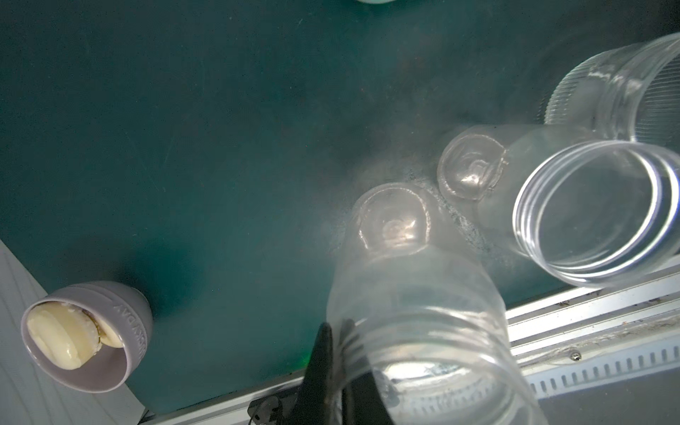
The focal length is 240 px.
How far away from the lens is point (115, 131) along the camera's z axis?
0.242 metres

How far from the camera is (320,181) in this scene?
0.237 m

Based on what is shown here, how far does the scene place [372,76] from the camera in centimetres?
20.8

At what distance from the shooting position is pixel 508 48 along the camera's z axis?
193mm

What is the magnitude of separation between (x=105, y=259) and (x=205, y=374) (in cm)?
19.0

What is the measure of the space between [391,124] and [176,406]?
1.556 feet

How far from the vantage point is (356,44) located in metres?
0.202

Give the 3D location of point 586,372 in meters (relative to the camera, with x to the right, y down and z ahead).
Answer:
(0.282, 0.177, 0.268)

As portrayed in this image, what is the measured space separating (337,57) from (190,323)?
1.105 ft

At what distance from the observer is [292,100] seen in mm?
219

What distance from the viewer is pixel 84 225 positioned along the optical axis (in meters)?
0.277

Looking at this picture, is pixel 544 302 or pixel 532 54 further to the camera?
pixel 544 302

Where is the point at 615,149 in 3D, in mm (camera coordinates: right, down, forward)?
(121, -22, 103)

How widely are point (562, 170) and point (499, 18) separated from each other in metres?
0.153

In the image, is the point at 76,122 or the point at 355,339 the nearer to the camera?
the point at 355,339

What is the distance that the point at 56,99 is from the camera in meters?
0.239

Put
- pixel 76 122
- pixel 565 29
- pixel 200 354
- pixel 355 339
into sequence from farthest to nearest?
pixel 200 354 > pixel 76 122 > pixel 565 29 > pixel 355 339
